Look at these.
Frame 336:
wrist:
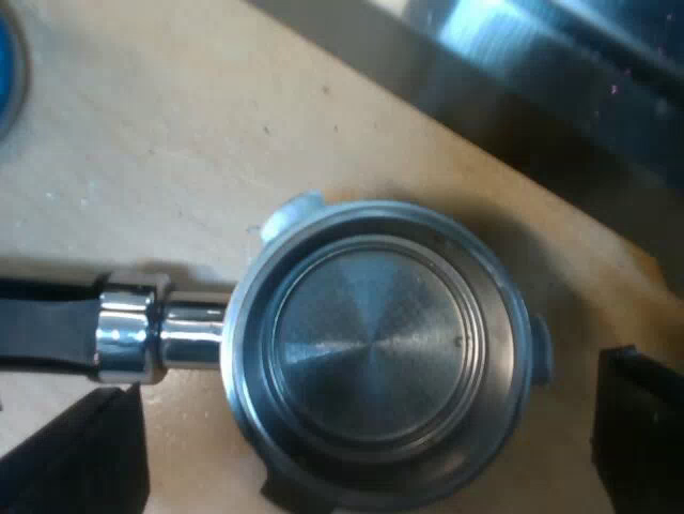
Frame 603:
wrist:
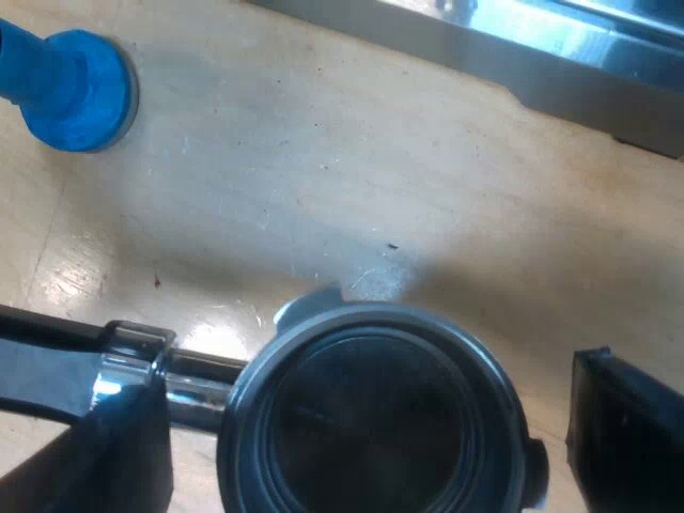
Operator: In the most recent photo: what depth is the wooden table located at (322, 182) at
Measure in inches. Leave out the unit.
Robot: 10.6
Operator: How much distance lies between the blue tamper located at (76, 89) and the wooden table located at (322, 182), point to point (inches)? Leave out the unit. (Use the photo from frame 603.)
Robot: 4.1
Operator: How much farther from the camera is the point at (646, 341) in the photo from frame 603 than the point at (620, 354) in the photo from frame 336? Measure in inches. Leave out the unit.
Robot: 5.8
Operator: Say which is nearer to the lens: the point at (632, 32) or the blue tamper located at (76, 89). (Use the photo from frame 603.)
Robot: point at (632, 32)
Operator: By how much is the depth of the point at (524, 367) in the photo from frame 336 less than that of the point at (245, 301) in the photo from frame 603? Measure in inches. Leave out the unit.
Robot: 5.7
